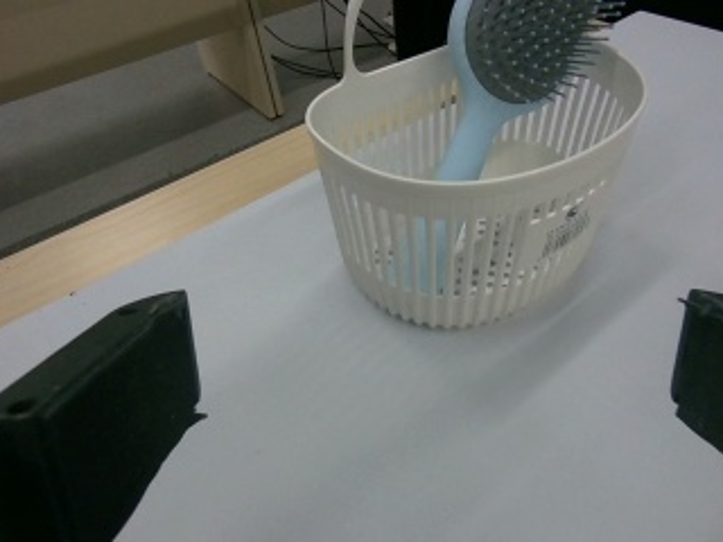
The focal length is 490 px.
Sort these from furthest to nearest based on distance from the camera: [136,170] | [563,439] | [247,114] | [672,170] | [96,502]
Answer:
[247,114] > [136,170] > [672,170] > [563,439] > [96,502]

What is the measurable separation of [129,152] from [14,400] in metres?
1.846

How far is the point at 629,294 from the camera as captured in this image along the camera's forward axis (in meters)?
0.265

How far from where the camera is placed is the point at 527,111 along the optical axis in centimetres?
25.2

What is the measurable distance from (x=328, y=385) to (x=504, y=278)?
10.2cm

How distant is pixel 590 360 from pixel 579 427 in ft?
0.128

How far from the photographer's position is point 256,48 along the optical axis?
1.598 meters

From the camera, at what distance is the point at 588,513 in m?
0.193

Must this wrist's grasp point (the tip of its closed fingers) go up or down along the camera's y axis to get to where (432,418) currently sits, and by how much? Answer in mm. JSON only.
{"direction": "down", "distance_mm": 62}

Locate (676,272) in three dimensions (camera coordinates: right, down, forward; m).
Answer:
(0.184, 0.001, 0.272)

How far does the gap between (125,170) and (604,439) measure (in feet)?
5.620

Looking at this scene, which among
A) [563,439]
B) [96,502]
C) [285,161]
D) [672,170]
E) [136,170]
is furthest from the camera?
[136,170]

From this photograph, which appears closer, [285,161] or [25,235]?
[285,161]

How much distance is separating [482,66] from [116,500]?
0.230 m

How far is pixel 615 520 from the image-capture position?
190 mm

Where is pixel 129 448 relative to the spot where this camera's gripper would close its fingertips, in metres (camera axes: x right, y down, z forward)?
(-0.051, 0.018, -0.040)

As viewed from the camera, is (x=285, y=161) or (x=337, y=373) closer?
(x=337, y=373)

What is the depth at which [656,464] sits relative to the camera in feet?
0.665

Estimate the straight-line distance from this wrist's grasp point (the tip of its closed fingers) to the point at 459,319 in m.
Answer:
0.142

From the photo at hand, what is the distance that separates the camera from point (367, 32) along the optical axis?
198.5 centimetres

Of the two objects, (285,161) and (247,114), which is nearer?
(285,161)

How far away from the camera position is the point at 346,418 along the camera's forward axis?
236mm

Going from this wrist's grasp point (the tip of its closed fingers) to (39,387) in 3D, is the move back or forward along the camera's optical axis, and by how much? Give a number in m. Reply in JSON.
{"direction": "back", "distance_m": 0.049}

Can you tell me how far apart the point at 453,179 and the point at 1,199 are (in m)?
1.761

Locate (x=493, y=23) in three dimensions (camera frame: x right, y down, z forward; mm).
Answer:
(63, -117, 227)

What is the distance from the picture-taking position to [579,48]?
0.802 ft

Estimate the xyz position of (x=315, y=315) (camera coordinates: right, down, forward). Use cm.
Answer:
(-2.6, 2.5, 28.1)
